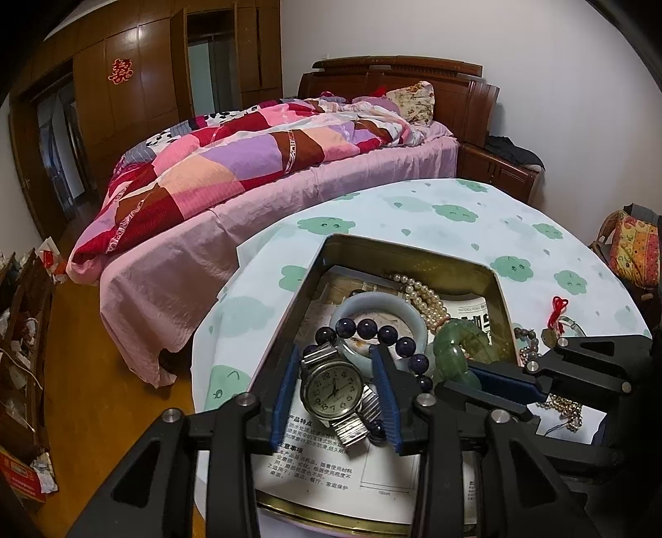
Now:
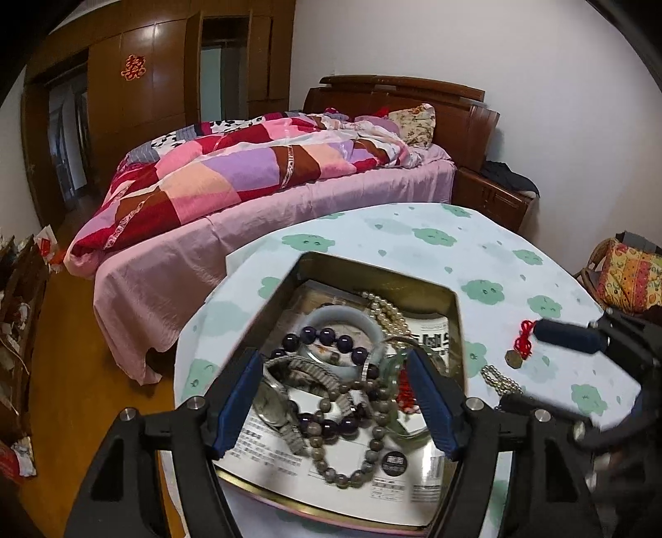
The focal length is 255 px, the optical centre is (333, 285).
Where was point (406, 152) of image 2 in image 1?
[409, 130]
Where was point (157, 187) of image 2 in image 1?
[156, 184]
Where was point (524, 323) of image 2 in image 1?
[554, 299]
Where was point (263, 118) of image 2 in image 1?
[258, 107]
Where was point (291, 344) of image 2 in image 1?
[327, 339]
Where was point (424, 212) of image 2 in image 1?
[441, 188]
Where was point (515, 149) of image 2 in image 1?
[517, 121]
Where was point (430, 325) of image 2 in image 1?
[467, 307]
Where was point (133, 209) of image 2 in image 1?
[133, 209]
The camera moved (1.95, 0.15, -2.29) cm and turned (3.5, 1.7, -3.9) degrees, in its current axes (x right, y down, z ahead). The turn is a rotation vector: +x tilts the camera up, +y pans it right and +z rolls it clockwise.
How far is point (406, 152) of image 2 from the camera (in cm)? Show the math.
Match in image 1: (409, 130)
Lens distortion: too large to triangulate
Depth by eye: about 119.0 cm
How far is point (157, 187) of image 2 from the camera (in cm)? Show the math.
Match in image 1: (156, 184)
Lens distortion: too large to triangulate
Depth by eye: about 64.9 cm
